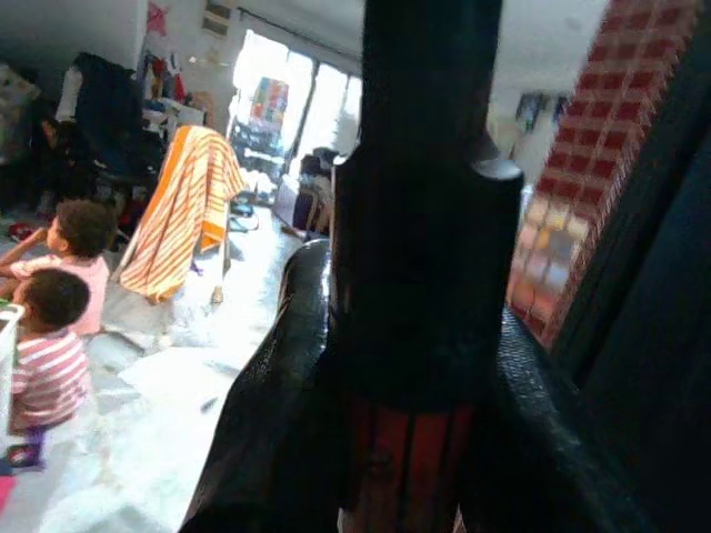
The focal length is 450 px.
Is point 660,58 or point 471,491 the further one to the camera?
point 660,58

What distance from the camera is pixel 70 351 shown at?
123.6 cm

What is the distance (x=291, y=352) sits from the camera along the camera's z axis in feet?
0.206

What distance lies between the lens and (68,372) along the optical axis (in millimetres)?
1229

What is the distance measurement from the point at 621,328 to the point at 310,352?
3.043ft

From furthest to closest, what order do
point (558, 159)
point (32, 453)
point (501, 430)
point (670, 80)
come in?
point (32, 453), point (558, 159), point (670, 80), point (501, 430)

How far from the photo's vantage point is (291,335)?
0.215ft

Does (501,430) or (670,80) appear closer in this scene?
(501,430)

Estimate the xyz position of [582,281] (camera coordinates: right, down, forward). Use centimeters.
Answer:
(38.8, 3.0, 79.4)

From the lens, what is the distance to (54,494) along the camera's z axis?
107.8 centimetres

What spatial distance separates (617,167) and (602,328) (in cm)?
30.1

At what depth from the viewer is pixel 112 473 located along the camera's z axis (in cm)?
117.5

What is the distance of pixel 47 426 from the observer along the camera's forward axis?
1.233 m

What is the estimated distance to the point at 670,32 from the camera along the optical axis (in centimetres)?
69.1

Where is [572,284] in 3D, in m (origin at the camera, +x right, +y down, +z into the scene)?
(0.370, 0.035, 0.792)

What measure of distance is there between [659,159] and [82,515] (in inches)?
54.51

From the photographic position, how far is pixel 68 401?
4.115 ft

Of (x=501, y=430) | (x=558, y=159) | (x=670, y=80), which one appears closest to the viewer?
(x=501, y=430)

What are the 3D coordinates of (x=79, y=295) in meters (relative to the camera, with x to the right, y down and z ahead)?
(-0.742, 0.083, 1.194)

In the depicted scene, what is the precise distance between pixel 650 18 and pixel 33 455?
5.273ft

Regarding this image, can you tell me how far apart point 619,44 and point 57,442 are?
1.573 meters

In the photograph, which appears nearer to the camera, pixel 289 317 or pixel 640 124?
pixel 289 317
